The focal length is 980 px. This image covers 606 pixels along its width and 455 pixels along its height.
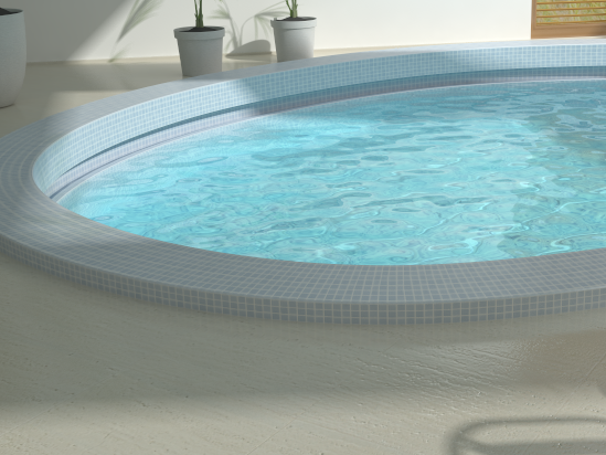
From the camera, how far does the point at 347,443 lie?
2595 millimetres

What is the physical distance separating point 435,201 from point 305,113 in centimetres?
260

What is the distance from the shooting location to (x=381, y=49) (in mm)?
9299

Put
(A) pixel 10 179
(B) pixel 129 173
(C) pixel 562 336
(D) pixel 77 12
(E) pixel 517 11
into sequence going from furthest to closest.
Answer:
1. (E) pixel 517 11
2. (D) pixel 77 12
3. (B) pixel 129 173
4. (A) pixel 10 179
5. (C) pixel 562 336

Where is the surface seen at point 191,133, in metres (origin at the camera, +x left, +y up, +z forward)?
(0.81, 0.69, 7.23)

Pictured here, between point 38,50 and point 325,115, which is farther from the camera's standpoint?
point 38,50

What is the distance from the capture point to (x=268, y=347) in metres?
3.17

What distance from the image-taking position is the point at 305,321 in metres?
3.34

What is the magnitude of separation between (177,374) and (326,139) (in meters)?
4.10

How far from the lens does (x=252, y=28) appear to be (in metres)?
9.06

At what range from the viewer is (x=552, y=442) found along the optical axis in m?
2.54

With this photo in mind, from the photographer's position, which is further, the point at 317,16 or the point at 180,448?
the point at 317,16

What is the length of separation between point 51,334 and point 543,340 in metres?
1.62

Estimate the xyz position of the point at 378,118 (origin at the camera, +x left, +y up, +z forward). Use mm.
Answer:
(-581, 843, 7548)

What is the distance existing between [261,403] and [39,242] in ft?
5.10

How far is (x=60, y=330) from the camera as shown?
11.1ft

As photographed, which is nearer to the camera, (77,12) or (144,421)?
(144,421)

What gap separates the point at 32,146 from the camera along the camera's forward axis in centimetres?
556

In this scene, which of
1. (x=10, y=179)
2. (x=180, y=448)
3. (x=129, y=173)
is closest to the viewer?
(x=180, y=448)

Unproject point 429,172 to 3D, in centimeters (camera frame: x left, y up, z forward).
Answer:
(-79, 34, 602)

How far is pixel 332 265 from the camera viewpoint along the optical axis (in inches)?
142

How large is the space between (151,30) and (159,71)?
74 cm

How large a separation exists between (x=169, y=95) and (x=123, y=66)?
1908 mm
